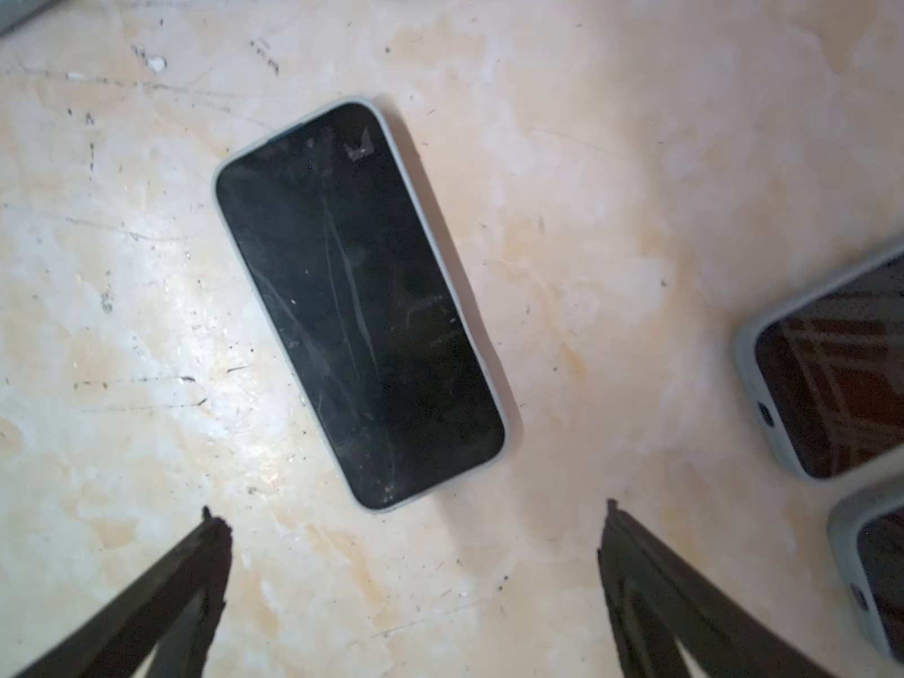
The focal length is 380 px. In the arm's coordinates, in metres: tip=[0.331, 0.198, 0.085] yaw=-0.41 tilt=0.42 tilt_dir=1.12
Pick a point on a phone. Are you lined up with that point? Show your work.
Phone: pixel (317, 199)
Where the gripper would land: (406, 450)
Error right in the image ≈ -0.036 m
Error up in the image ≈ 0.097 m
Image right, in the arm's axes = (cos(yaw), sin(yaw)) = (cos(-0.41), sin(-0.41)) = (0.917, -0.399)
Image up, in the arm's axes = (-sin(yaw), cos(yaw)) = (0.399, 0.917)
Move = error right × image right + error up × image up = -0.036 × (0.917, -0.399) + 0.097 × (0.399, 0.917) = (0.006, 0.103) m
New position = tip + move = (0.331, 0.198) + (0.006, 0.103) = (0.337, 0.301) m
Length of the move = √(0.006² + 0.103²) = 0.103 m
Lined up (within 0.02 m)? 0.103 ≥ 0.02, so no
